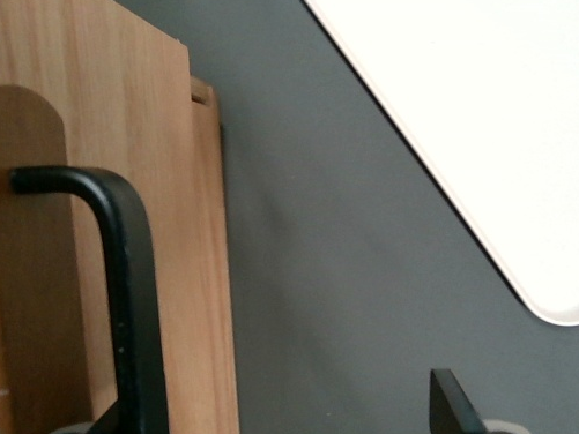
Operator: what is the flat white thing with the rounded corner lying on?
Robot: a dark grey surface
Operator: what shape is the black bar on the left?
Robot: it's a long straight bar with a rounded bend at the top.
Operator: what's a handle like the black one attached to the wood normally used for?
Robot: gripping and pulling
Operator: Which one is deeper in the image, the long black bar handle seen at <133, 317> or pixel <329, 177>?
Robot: pixel <329, 177>
